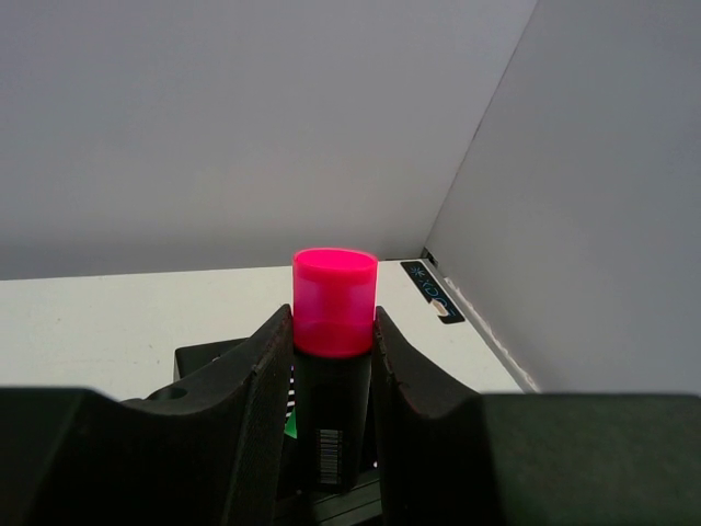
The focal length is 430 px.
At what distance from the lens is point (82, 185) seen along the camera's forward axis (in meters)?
0.375

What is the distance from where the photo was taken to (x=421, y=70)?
0.438 metres

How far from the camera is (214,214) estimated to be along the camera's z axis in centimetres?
44.9

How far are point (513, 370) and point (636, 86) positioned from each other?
29.8 cm

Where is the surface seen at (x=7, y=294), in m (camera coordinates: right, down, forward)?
(-0.290, 0.021, 0.357)

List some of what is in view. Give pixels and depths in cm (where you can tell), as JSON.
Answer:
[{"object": "black organizer", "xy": [209, 359]}, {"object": "pink-capped marker", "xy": [334, 330], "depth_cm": 13.0}]

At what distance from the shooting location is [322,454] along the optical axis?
148 millimetres

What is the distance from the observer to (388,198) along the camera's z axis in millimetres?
538

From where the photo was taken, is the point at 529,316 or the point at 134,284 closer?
the point at 134,284

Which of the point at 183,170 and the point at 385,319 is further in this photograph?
the point at 183,170

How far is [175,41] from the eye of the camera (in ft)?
1.092

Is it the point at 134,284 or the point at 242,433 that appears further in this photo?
the point at 134,284

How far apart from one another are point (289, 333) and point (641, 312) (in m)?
0.367

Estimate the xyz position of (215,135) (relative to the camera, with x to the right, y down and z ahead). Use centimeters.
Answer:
(-12.5, -12.4, 39.5)

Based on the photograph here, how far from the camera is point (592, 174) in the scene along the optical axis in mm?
400

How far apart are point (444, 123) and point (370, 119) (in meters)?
0.098

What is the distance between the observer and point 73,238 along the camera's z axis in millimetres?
403

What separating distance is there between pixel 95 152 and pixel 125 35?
3.94 inches
